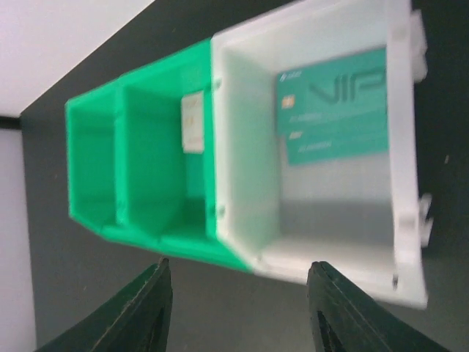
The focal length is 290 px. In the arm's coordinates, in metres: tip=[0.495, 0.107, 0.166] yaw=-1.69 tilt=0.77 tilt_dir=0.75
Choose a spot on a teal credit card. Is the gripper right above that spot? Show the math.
Teal credit card: pixel (341, 91)
Where the gripper would land: (358, 221)
Offset right in the picture ≈ -0.010 m
Offset up in the picture ≈ 0.100 m
Picture right, in the arm's axes = (cos(yaw), sin(yaw)) = (cos(-1.69), sin(-1.69)) = (-0.119, -0.993)
Picture up, in the arm's axes = (-sin(yaw), cos(yaw)) = (0.993, -0.119)
Move = offset right * picture right + offset up * picture up = -0.010 * (-0.119, -0.993) + 0.100 * (0.993, -0.119) = (0.100, -0.002) m
Target = tip + move = (0.495, 0.107) + (0.100, -0.002) = (0.595, 0.105) m
Distance to move = sqrt(0.100^2 + (-0.002)^2) = 0.100 m
Lined up (within 0.02 m)? 0.100 >= 0.02, so no
